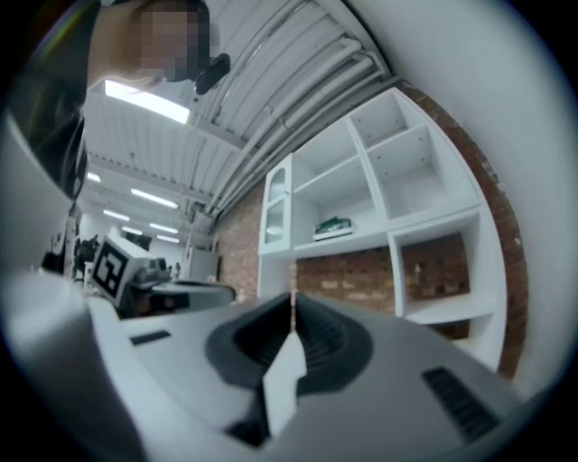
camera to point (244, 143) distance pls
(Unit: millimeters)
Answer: Its depth is about 1723 millimeters.
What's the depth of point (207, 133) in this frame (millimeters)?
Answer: Roughly 1374 millimeters from the viewpoint.
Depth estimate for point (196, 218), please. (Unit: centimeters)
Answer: It's roughly 349.5 centimeters from the lens.
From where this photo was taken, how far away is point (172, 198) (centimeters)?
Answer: Approximately 300.7 centimeters.
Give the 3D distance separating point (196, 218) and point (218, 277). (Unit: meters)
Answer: About 2.115 meters, straight-line.
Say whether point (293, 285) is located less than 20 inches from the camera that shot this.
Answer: no
